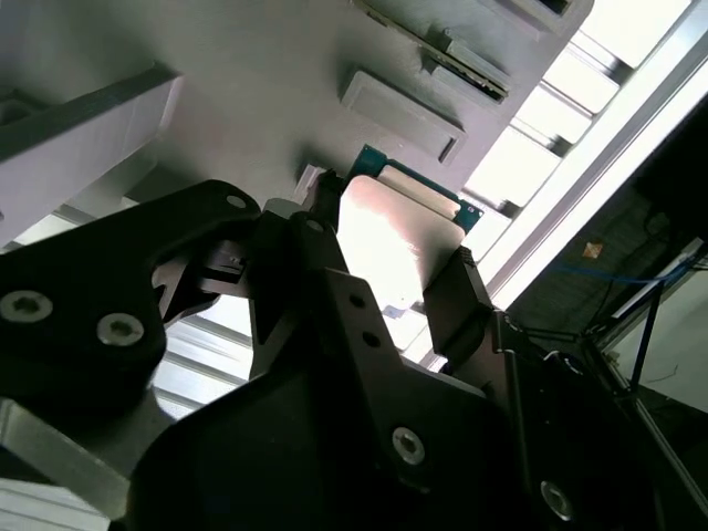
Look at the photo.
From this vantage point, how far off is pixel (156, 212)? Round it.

9 cm

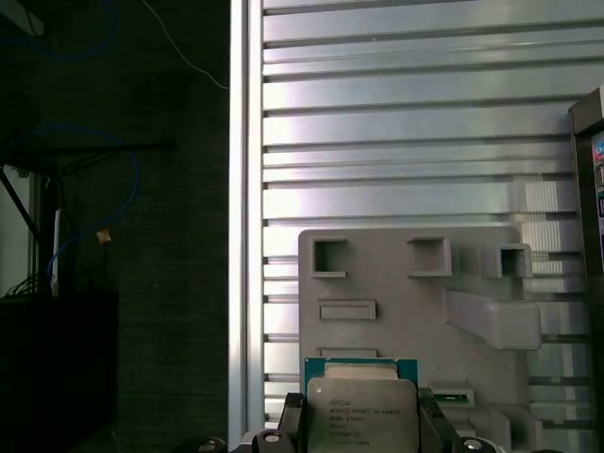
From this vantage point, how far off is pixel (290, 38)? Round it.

43 cm

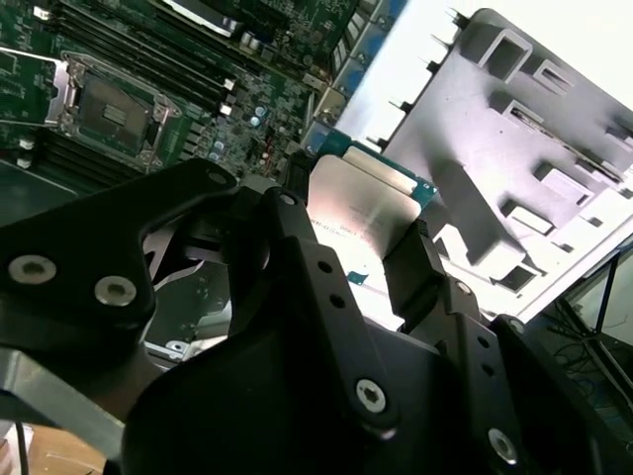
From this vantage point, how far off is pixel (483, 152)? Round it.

37 cm

